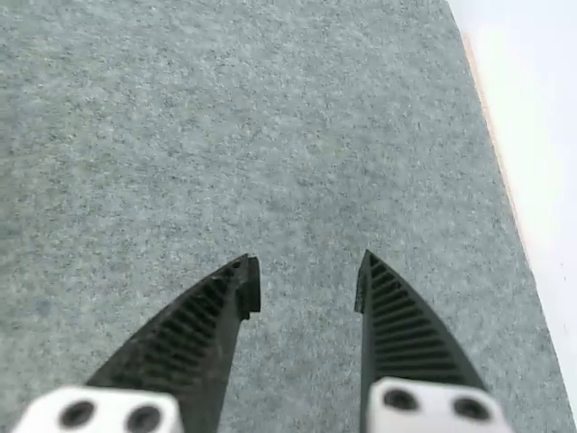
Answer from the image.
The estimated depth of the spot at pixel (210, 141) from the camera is 27.9 cm.
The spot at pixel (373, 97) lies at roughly 32.3 cm from the camera.
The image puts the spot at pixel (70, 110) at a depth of 26.1 cm.
